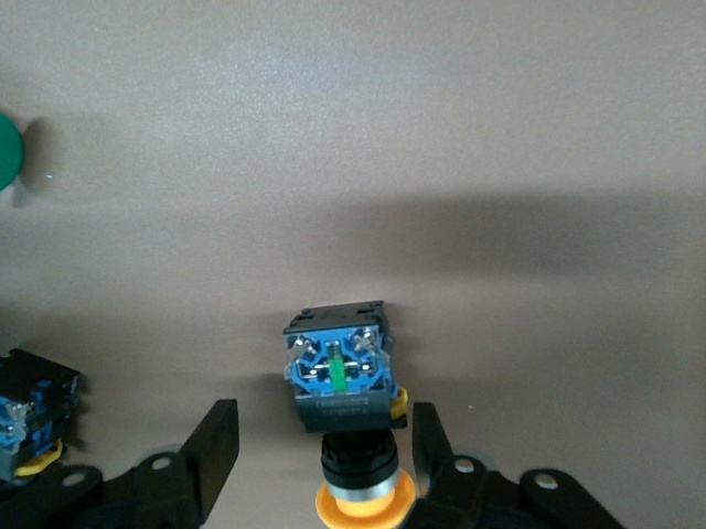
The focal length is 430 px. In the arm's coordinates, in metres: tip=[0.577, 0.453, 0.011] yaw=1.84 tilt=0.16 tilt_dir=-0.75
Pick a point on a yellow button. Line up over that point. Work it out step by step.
Yellow button: pixel (343, 402)
Where the gripper would land: (327, 421)
Offset right in the image: about 0.009 m
Offset up in the image: about 0.018 m
Image right, in the arm's axes = (cos(yaw), sin(yaw)) = (cos(1.84), sin(1.84)) = (-0.266, 0.964)
Image up, in the arm's axes = (-sin(yaw), cos(yaw)) = (-0.964, -0.266)
Move = offset right * image right + offset up * image up = 0.009 * (-0.266, 0.964) + 0.018 * (-0.964, -0.266) = (-0.020, 0.004) m
New position = tip + move = (0.577, 0.453) + (-0.020, 0.004) = (0.557, 0.457) m
Length of the move = sqrt((-0.020)^2 + 0.004^2) = 0.02040 m
Lined up before the move (within 0.02 m)? 0.02040 >= 0.02, so no
